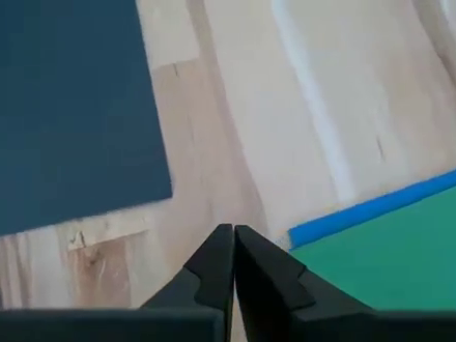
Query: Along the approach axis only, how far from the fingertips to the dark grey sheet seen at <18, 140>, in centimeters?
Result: 7.5cm forward.
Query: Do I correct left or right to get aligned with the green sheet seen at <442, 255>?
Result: The answer is right.
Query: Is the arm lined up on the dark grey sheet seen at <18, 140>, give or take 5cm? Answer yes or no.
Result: no
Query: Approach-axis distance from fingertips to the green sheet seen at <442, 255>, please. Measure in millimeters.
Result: Approx. 37mm.
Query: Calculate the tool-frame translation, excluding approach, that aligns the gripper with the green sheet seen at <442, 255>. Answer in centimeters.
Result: Shift 9.8cm right and 2.8cm down.
